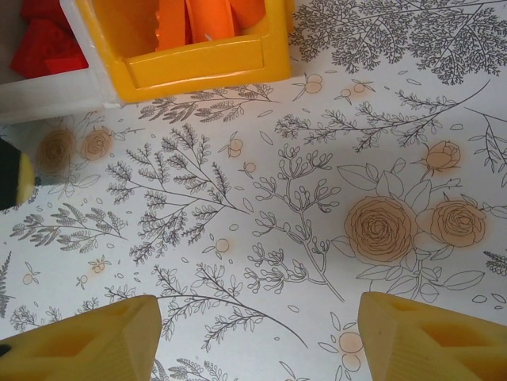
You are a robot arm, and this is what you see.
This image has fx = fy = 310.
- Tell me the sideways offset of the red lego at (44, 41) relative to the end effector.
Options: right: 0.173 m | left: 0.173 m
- left: 0.173 m
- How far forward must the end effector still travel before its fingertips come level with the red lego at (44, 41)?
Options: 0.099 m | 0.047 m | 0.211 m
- 0.211 m
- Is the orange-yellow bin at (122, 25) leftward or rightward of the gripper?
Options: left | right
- left
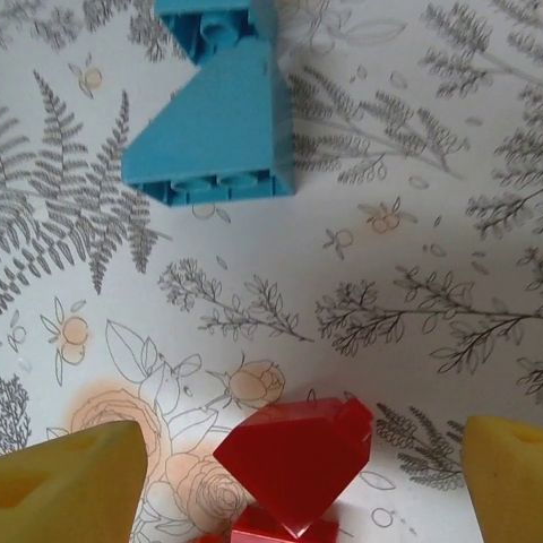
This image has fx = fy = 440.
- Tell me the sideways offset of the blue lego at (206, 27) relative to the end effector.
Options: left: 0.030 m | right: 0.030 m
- left: 0.030 m
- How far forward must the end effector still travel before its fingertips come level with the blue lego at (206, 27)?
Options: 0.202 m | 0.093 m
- 0.093 m
